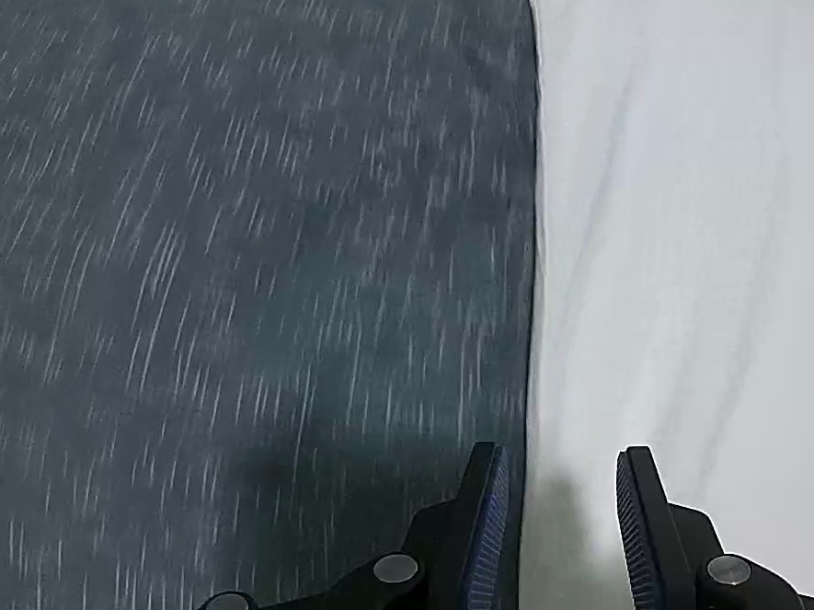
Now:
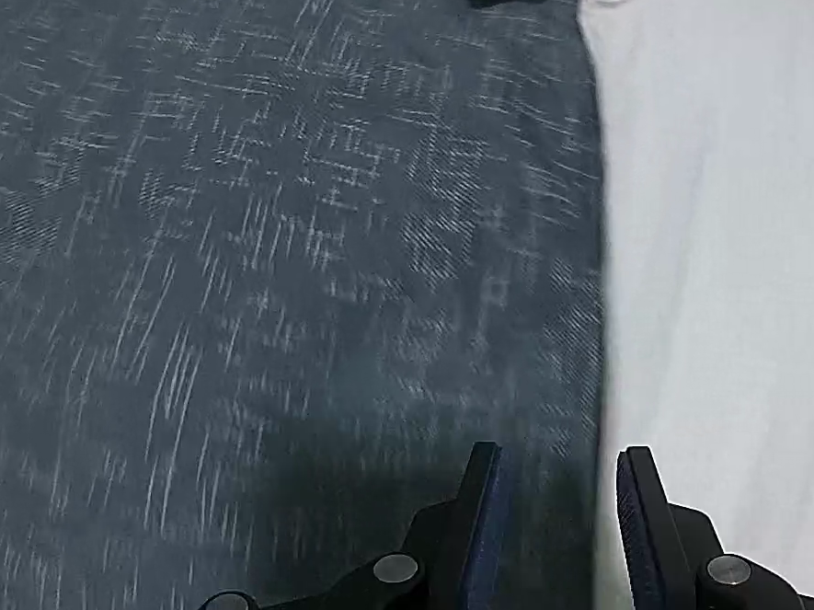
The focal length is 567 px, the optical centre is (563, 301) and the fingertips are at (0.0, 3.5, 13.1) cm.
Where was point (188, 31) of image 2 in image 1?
out of view
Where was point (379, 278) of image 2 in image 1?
[339, 183]
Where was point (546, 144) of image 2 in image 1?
[488, 76]
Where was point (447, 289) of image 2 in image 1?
[398, 191]
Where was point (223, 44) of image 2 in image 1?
out of view
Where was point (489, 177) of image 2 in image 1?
[436, 99]
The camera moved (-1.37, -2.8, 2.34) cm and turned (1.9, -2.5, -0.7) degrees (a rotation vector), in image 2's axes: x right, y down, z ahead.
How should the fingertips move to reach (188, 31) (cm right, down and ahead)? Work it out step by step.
Same point in image 1: out of view, so can't triangulate
Depth by eye ≈ 15.0 cm
Right of the camera ≈ -13.2 cm
Down from the camera ≈ -9.5 cm
Offset = (right, down, depth) − fingertips = (-13.2, -9.5, 15.0) − (0.0, 3.5, 13.1) = (-13.2, -13.0, 1.9) cm
Between the fingers? no
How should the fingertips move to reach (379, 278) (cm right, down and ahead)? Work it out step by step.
Same point in image 1: (339, 183)
Lens distortion: too large to triangulate
Depth by eye ≈ 15.3 cm
Right of the camera ≈ -5.2 cm
Down from the camera ≈ -0.6 cm
Offset = (right, down, depth) − fingertips = (-5.2, -0.6, 15.3) − (0.0, 3.5, 13.1) = (-5.2, -4.1, 2.2) cm
Between the fingers? no
